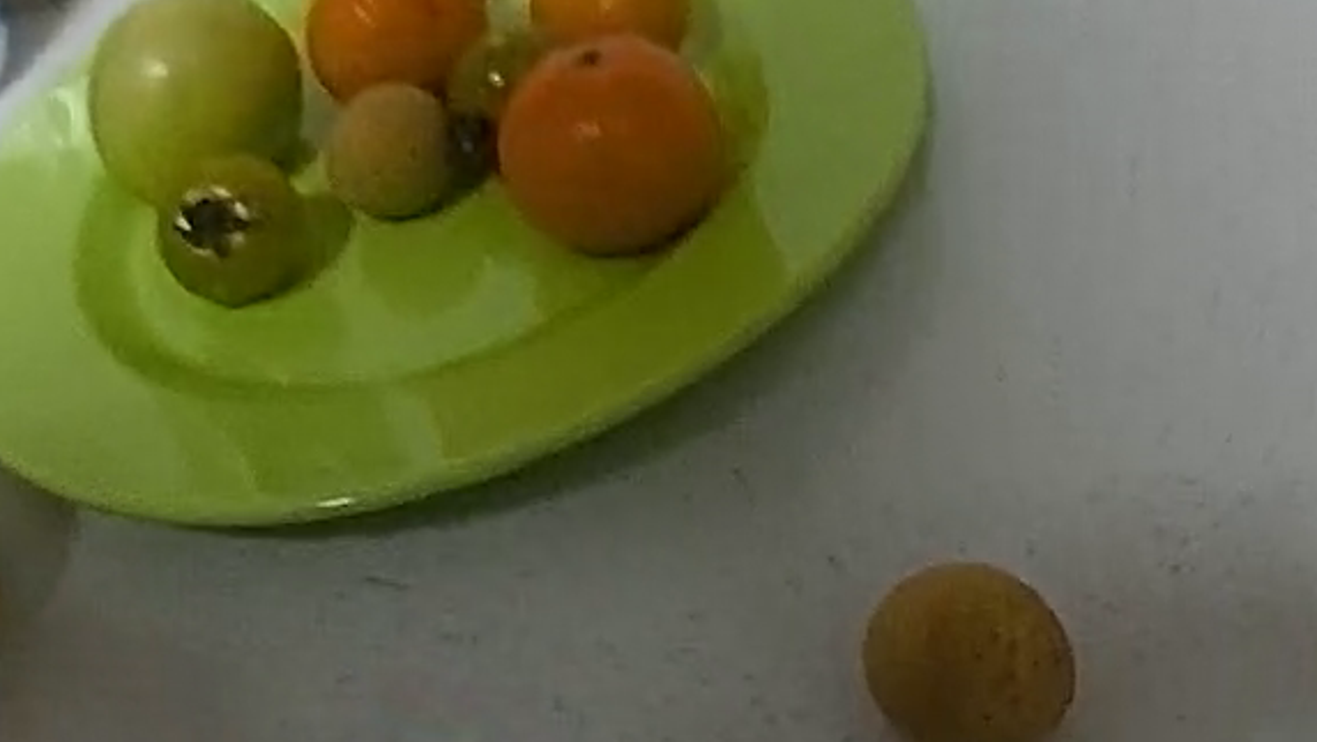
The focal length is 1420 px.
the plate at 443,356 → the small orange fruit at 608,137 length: 50 millimeters
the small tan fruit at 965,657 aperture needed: 28 millimeters
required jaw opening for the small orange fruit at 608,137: 40 millimeters
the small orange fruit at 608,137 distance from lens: 246 millimeters
